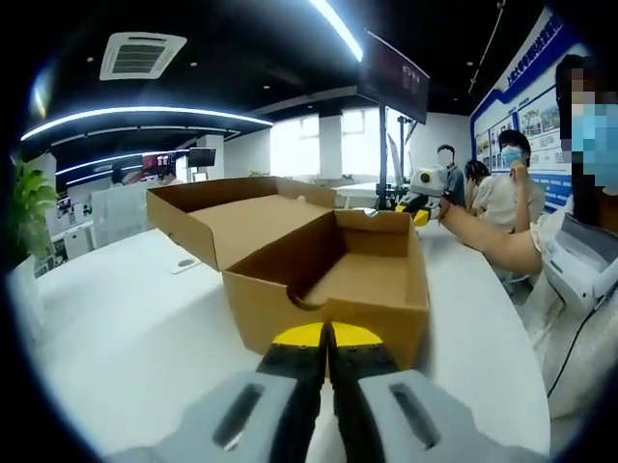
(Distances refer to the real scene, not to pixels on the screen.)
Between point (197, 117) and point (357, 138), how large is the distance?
12.208 ft

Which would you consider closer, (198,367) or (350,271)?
(198,367)

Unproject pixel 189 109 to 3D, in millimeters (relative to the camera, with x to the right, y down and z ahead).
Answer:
(-2570, -2404, 2727)

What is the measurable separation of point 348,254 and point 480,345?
279 mm

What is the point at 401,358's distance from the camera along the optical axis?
101 mm

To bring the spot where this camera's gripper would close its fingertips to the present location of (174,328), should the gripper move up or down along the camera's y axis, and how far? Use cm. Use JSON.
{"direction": "down", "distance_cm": 6.5}

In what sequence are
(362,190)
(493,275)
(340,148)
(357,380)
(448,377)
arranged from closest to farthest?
(357,380) → (448,377) → (493,275) → (362,190) → (340,148)

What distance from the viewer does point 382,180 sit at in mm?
944

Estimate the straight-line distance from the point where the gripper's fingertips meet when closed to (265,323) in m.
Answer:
0.04

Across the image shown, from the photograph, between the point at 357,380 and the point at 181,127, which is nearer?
the point at 357,380

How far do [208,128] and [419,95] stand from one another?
17.520ft

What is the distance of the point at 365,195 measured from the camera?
206.9 cm

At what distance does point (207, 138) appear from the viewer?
14.936 ft

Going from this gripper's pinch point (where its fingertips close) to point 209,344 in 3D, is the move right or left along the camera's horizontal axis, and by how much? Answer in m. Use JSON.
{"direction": "left", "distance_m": 0.119}

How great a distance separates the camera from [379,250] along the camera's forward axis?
368 millimetres

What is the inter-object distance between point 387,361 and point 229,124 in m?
5.83

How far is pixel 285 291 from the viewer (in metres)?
0.12

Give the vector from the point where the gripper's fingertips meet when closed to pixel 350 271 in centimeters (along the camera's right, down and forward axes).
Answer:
(4.4, 0.7, 18.4)

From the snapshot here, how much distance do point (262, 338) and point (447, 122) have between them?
4.66 metres

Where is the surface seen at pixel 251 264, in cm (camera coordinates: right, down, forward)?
(-6.0, 2.6, 16.2)

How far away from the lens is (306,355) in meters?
0.08

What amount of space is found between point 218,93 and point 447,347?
4.14 meters

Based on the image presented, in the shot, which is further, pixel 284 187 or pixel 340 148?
pixel 340 148

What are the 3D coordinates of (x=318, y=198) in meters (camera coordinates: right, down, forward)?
(-0.010, -0.076, 0.426)

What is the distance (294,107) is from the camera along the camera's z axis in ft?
13.44

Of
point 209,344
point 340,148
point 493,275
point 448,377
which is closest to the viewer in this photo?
point 448,377

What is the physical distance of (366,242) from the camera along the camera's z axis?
0.38m
